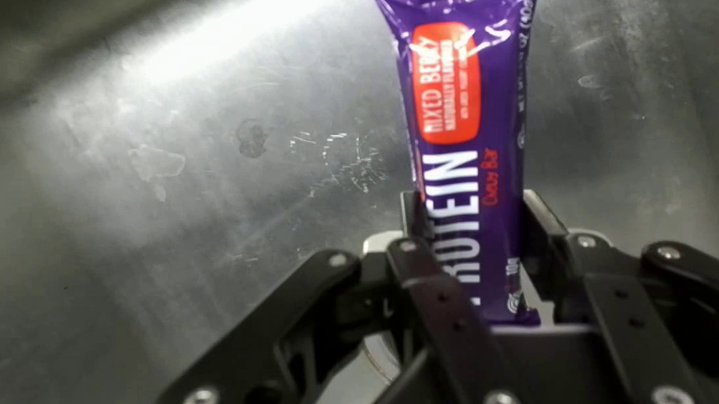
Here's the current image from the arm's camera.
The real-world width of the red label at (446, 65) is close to 18 mm.
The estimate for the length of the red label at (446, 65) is 34 mm.
